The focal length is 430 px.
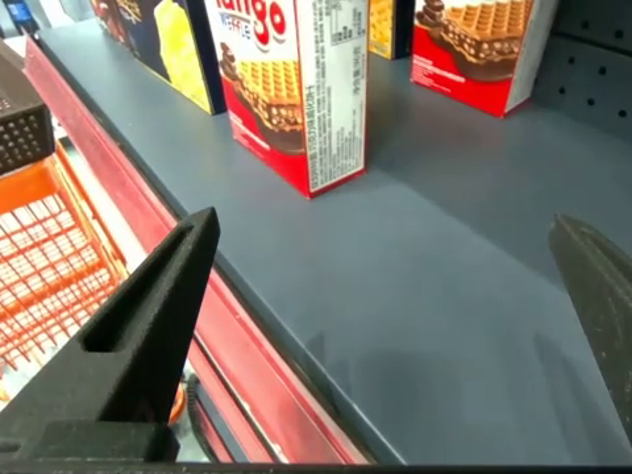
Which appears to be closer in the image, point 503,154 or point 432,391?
point 432,391

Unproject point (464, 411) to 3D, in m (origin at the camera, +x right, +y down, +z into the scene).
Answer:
(0.063, 0.074, 0.177)

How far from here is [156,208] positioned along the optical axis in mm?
283

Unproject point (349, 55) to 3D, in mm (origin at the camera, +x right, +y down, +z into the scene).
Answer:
(17, -92, 217)

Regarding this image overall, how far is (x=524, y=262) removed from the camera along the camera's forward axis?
0.750 ft

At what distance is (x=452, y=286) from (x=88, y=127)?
12.53 inches

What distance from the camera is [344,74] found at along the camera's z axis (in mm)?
222

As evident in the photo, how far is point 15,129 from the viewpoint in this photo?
0.509m

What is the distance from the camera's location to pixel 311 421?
18.0cm

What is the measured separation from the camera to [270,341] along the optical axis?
0.203 m

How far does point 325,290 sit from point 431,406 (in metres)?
0.077

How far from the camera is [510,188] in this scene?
0.270 meters

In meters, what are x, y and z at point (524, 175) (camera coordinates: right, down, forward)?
(0.141, -0.041, 0.279)

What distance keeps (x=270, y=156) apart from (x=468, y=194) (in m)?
0.129

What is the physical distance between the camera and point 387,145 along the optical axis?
0.308 meters

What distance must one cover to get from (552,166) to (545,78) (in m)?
0.094

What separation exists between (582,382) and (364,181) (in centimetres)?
16.7

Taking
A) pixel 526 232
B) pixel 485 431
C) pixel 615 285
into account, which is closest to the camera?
pixel 615 285

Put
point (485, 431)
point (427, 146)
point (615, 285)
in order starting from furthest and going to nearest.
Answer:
point (427, 146) > point (485, 431) > point (615, 285)

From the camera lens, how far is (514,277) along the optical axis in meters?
0.222

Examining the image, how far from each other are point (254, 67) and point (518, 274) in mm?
181

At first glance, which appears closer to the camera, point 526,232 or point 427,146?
point 526,232
